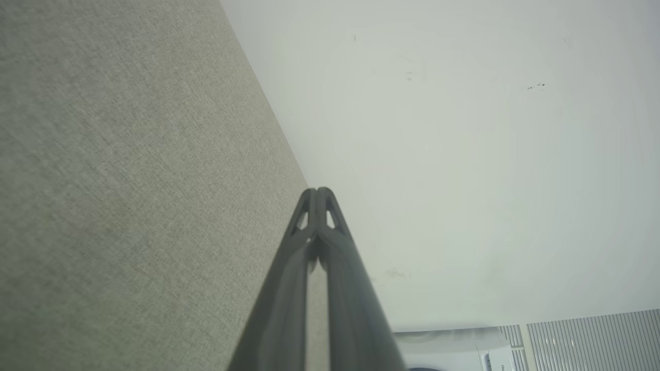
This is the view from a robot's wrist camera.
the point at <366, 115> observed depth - 60.5cm.
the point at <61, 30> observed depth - 13.4cm.
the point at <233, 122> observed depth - 28.4cm.
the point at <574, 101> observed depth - 55.7cm.
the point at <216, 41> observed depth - 29.5cm.
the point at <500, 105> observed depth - 57.5cm.
